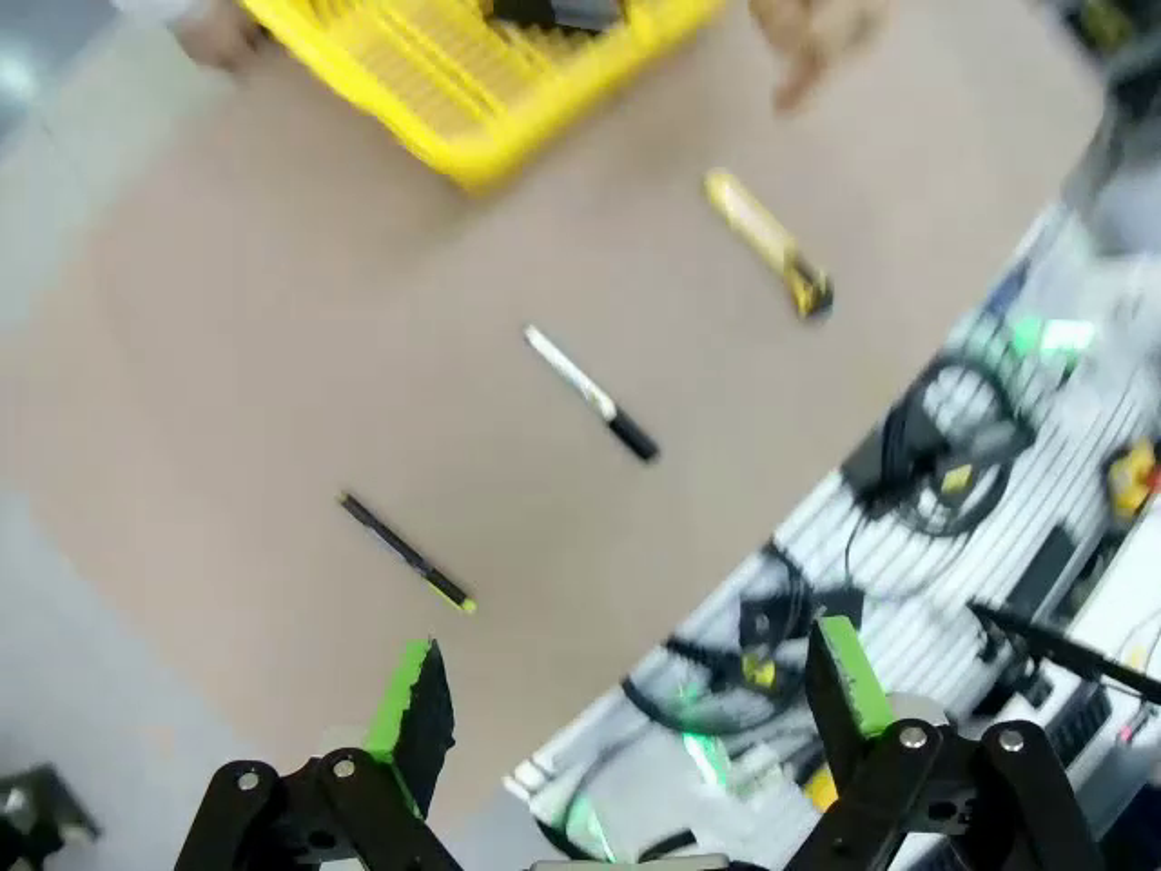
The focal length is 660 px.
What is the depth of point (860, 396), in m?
0.526
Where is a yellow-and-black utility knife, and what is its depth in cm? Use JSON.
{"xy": [771, 242], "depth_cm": 49.8}
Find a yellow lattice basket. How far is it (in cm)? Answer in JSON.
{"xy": [438, 93], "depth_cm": 45.4}
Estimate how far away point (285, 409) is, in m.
0.465
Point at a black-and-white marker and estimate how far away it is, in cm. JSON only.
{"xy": [594, 392], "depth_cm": 48.7}
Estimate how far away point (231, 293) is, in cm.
45.0
